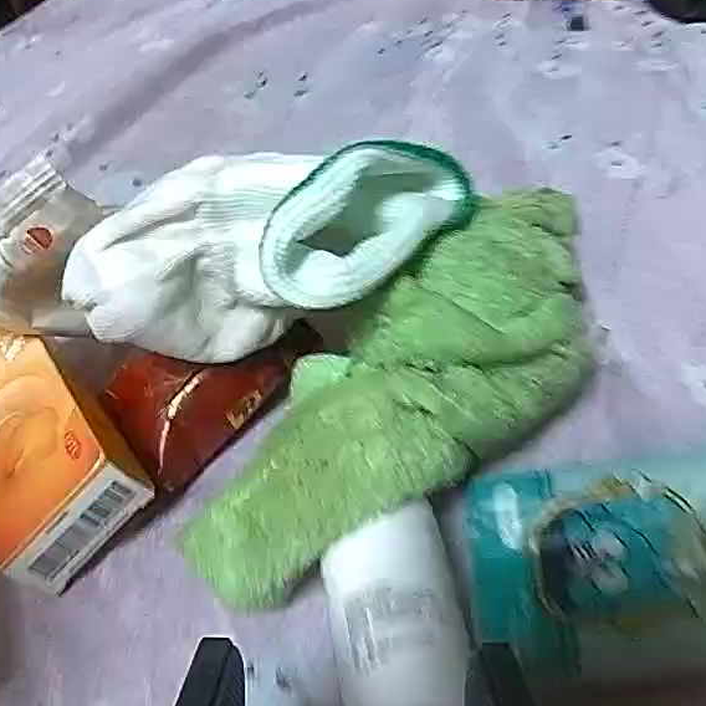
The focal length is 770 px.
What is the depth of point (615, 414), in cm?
21.1
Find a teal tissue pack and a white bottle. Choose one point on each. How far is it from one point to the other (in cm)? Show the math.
Teal tissue pack: pixel (638, 574), depth ~ 16.0 cm
White bottle: pixel (395, 637), depth ~ 15.3 cm
Difference in the image plane ~ 5.5 cm
Depth difference = 16.0 - 15.3 = 0.7 cm
Straight-line distance = sqrt(difference in the image plane**2 + depth difference**2) = sqrt(5.5**2 + 0.7**2) = 5.5 cm
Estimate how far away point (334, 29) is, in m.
0.429
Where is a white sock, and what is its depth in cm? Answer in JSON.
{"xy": [290, 264], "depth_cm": 17.0}
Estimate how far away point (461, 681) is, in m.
0.153
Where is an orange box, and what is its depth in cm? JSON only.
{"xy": [41, 469], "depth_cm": 19.8}
